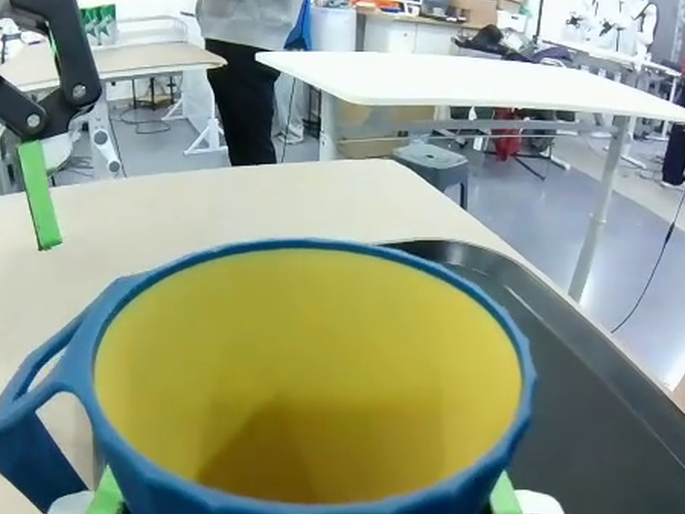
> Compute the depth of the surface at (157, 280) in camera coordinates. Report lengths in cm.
10.9 centimetres
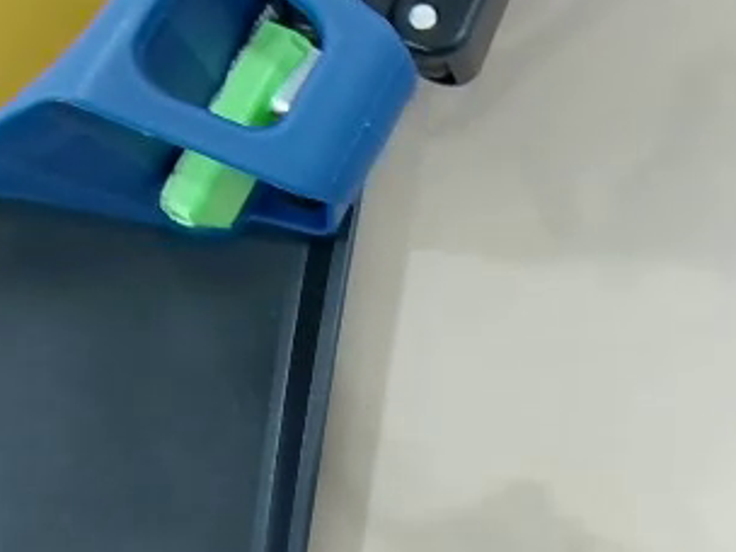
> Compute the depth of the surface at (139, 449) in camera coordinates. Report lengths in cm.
23.7 centimetres
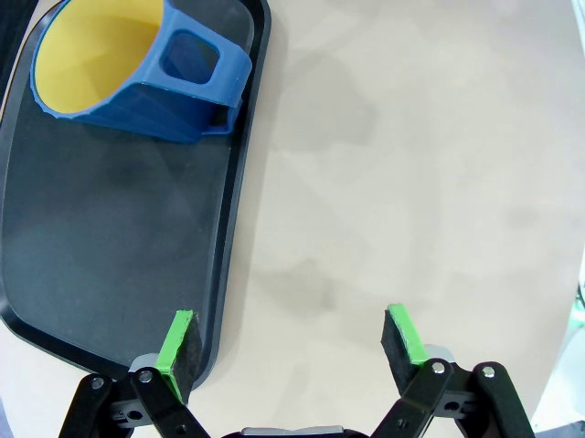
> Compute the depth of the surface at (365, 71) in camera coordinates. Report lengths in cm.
22.1 centimetres
